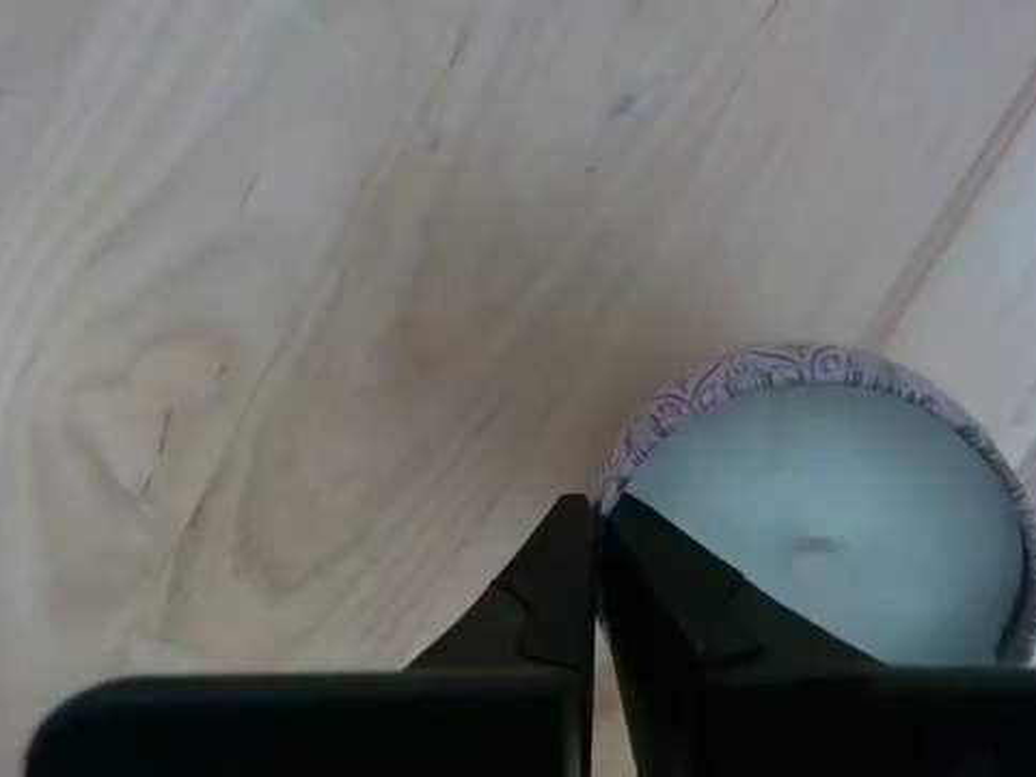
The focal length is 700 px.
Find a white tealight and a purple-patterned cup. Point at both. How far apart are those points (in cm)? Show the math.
White tealight: at (834, 493), depth: about 11.7 cm
Purple-patterned cup: at (791, 385), depth: about 11.4 cm
Offset across the image: about 2.0 cm
Depth offset = 11.7 - 11.4 = 0.3 cm
Distance = sqrt(offset across the image^2 + depth offset^2) = sqrt(2.0^2 + 0.3^2) = 2.0 cm
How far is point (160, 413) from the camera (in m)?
0.121
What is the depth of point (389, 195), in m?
0.118
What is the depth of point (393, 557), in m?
0.133
